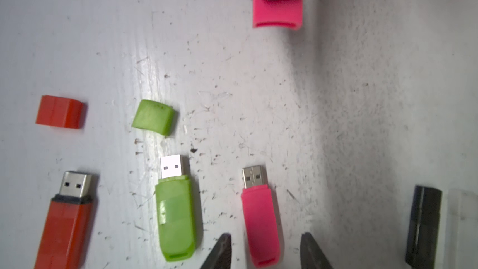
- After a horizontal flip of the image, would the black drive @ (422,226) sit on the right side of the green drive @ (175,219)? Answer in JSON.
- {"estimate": "no"}
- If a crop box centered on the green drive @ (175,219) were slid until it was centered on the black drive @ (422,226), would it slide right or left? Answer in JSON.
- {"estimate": "right"}
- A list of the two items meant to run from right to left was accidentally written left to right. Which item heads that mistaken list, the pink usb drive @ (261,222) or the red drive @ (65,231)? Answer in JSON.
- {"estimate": "the red drive"}
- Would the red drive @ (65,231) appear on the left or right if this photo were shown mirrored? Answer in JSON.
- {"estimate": "right"}
